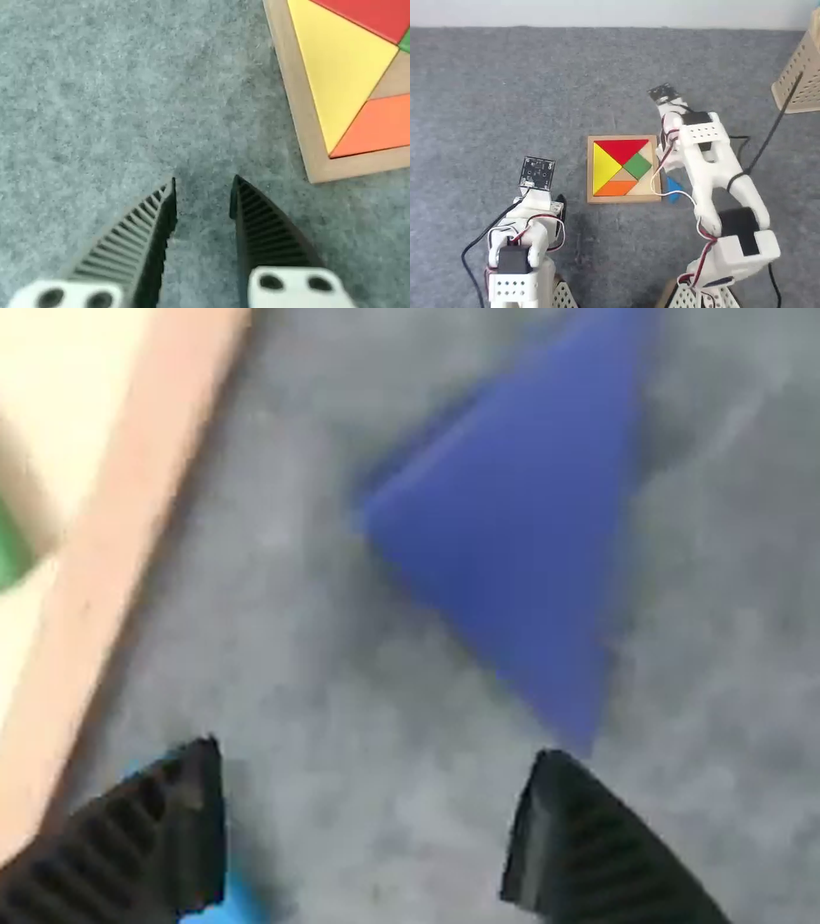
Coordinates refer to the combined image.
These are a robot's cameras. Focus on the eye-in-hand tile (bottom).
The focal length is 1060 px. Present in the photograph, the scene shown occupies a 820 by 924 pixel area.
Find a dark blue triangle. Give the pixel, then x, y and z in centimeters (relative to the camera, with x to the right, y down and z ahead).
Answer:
(525, 527), at (1.4, -1.1, 13.2)

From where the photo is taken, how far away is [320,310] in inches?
5.07

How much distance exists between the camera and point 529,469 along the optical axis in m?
0.129

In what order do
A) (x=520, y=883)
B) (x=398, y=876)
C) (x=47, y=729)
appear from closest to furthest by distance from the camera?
1. (x=520, y=883)
2. (x=47, y=729)
3. (x=398, y=876)

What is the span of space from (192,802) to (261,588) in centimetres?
3.8

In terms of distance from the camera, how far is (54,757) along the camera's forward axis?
0.135 metres

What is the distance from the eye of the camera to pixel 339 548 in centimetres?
13.9

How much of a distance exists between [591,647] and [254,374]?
0.055m

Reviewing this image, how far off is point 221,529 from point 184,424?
1.8cm

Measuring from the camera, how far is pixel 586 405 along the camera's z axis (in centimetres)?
12.8

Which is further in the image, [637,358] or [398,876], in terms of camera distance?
[398,876]

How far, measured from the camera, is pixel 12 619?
0.444 feet

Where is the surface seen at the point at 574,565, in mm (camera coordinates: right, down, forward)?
(20, -6, 135)

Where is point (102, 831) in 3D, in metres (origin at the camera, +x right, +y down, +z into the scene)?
(-0.031, 0.022, 0.105)

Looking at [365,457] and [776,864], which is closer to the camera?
[365,457]

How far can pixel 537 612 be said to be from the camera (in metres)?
0.136

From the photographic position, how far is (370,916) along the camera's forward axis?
15.9 centimetres
